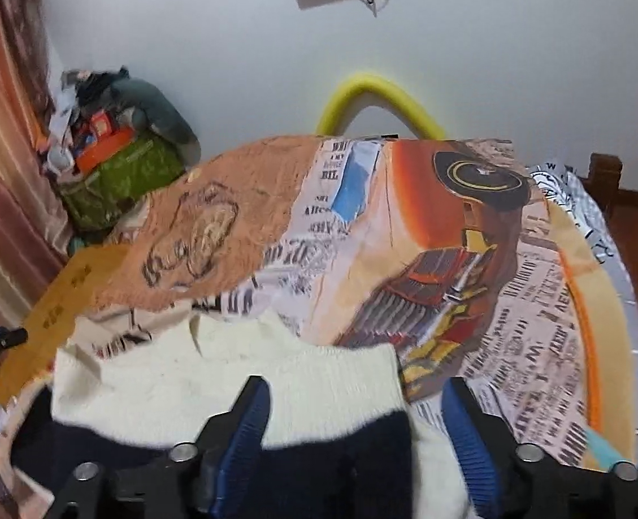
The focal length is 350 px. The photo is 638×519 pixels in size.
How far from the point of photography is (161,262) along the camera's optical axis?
0.592 meters

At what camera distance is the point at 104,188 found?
4.353 feet

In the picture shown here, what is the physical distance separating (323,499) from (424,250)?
11.78 inches

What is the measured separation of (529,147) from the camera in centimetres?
110.1

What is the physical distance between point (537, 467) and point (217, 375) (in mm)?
262

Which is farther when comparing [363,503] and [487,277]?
[487,277]

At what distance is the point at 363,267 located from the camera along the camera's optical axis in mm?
339

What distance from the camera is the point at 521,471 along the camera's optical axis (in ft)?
0.192

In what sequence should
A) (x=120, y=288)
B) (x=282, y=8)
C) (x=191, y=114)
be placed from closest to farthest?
(x=120, y=288), (x=282, y=8), (x=191, y=114)

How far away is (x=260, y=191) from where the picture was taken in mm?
585

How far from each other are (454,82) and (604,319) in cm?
107.3

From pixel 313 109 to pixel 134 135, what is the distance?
0.827 meters

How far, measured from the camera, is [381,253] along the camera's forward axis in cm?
39.6

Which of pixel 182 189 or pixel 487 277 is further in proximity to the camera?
pixel 182 189

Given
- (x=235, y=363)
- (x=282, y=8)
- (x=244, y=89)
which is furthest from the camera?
(x=244, y=89)

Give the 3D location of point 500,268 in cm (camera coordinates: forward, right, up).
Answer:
(31.9, 18.2, -0.5)

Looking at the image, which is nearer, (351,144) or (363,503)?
(363,503)

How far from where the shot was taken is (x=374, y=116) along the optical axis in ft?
4.096

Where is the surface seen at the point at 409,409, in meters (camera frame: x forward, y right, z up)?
(0.209, 0.059, -0.098)

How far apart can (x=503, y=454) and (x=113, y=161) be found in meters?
1.623

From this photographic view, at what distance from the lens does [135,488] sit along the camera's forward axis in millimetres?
62

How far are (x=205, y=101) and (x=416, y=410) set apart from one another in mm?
1573

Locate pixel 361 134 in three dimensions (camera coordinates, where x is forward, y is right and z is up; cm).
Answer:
(131.6, 15.7, 49.7)
